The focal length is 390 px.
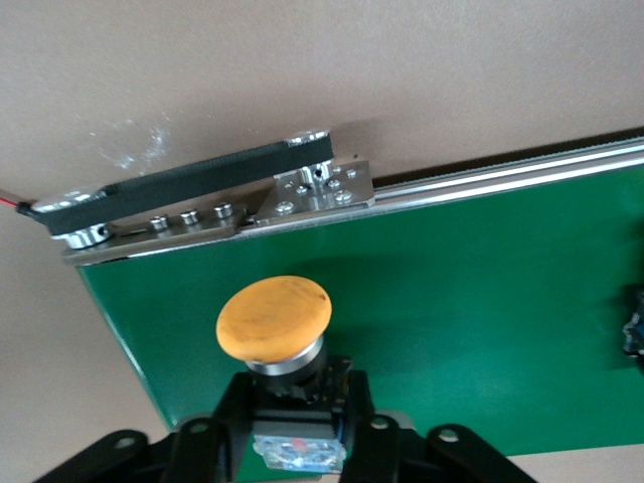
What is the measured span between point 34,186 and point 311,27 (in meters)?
0.18

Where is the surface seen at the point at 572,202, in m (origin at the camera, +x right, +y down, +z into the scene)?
(0.089, -0.016, 0.140)

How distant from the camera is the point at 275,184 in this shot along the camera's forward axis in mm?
190

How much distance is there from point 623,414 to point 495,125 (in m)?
0.15

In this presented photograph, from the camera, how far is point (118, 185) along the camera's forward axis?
17.0 centimetres

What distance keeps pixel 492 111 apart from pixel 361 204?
0.10 meters

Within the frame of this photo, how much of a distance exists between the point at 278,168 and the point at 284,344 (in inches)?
3.17

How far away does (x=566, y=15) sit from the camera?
0.18 metres

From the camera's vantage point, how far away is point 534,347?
168 millimetres

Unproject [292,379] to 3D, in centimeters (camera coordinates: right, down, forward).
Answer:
(-1.1, 4.4, 12.9)

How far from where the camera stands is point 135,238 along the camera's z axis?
0.16m

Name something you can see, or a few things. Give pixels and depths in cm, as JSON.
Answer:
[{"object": "belt", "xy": [453, 302], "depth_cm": 16.1}, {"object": "yellow-orange button", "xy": [274, 317], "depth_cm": 12.6}]

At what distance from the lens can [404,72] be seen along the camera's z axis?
0.622ft

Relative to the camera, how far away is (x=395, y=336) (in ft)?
0.56

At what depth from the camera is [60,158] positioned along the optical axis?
0.709ft

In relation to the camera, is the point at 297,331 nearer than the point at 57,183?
Yes

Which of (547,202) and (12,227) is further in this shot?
(12,227)

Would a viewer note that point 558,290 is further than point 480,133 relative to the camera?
No
